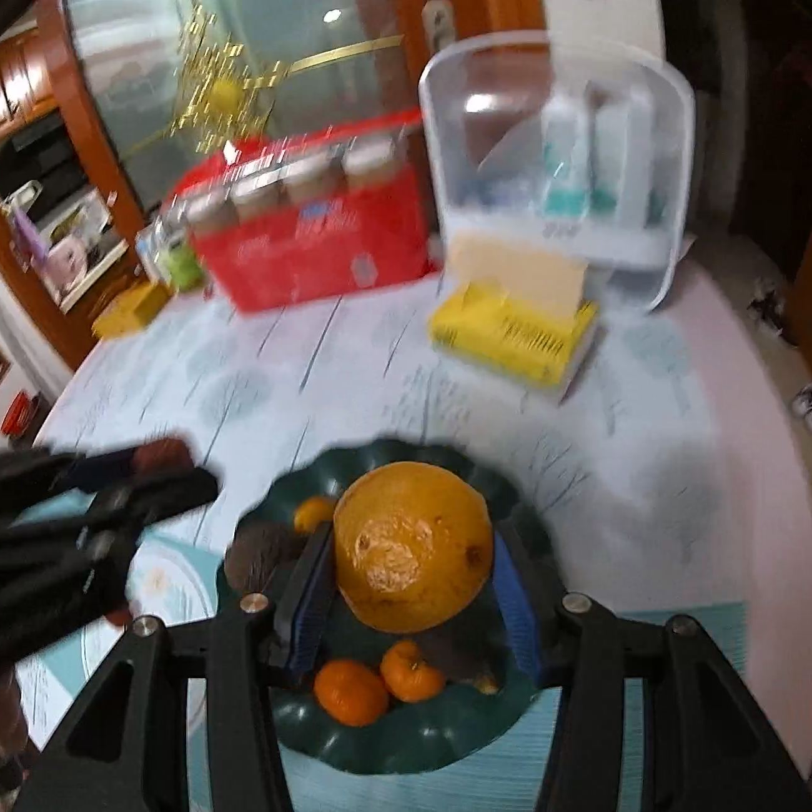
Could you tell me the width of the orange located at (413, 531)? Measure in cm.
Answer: 4.7
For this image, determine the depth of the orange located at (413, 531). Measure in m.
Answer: 0.102
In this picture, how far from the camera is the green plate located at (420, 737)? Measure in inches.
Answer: 6.7
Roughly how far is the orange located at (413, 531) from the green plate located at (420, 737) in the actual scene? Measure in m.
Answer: 0.167
